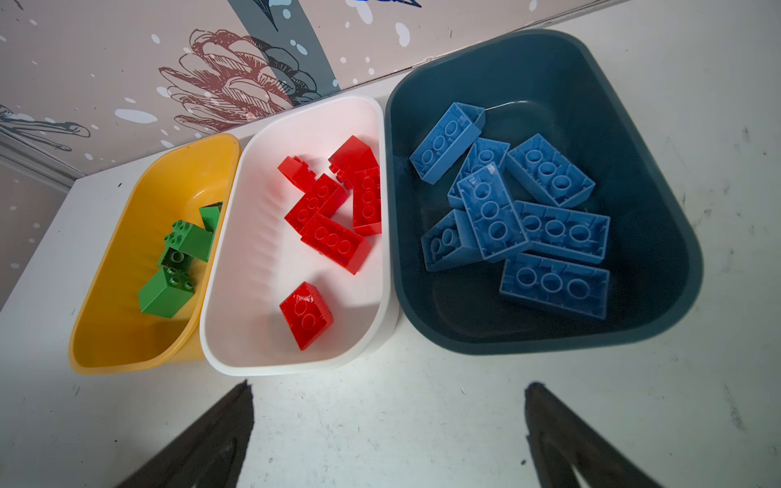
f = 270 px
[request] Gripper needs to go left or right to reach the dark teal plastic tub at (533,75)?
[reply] right
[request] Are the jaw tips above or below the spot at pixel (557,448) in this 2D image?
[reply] Above
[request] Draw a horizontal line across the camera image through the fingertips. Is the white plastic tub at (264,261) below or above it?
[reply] Above
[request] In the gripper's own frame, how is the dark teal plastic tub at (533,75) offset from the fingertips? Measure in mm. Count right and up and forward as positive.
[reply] 138, 101, 230
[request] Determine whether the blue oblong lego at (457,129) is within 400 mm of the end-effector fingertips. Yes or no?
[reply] Yes
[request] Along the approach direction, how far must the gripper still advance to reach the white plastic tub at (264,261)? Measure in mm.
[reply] 190
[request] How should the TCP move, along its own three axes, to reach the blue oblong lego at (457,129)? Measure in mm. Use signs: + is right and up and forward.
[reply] 64, 59, 200
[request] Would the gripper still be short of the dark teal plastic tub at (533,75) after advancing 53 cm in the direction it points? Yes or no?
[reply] No
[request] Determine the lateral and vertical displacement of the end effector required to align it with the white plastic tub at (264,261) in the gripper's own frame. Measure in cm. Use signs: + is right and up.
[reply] -13.0, -6.3
